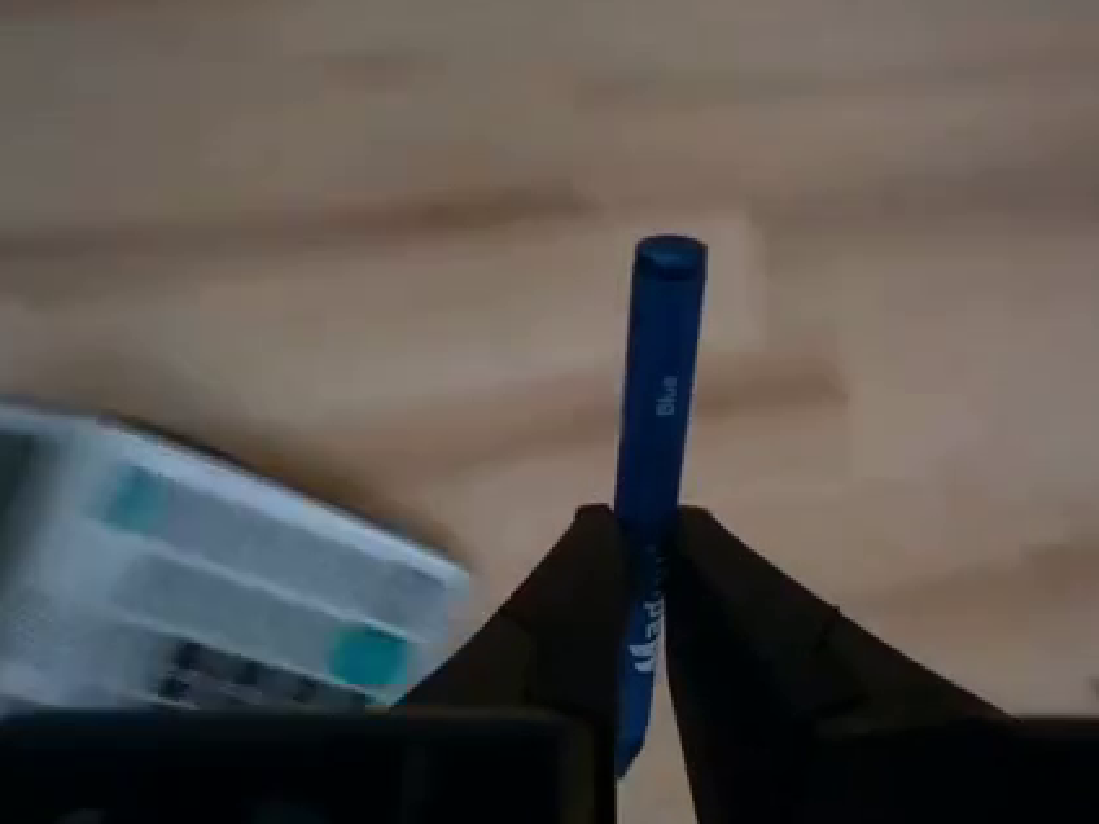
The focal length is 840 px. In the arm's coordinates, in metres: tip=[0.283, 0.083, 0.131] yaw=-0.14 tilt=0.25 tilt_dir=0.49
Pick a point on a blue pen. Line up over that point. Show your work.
Blue pen: pixel (649, 431)
Spot straight below the gripper: (516, 379)
Error right in the picture ≈ -0.004 m
Error up in the picture ≈ 0.020 m, after correcting for the viewing angle (in raw pixels, the point is below the landing spot)
Picture right, in the arm's axes = (cos(yaw), sin(yaw)) = (cos(-0.14), sin(-0.14)) = (0.990, -0.140)
Picture up, in the arm's axes = (-sin(yaw), cos(yaw)) = (0.140, 0.990)
Move = error right × picture right + error up × picture up = -0.004 × (0.990, -0.140) + 0.020 × (0.140, 0.990) = (-0.001, 0.020) m
Target = tip + move = (0.283, 0.083) + (-0.001, 0.020) = (0.282, 0.103) m
Distance to move = √((-0.001)² + 0.020²) = 0.02002 m
Lined up before the move (within 0.02 m)? 0.02002 ≥ 0.02, so no
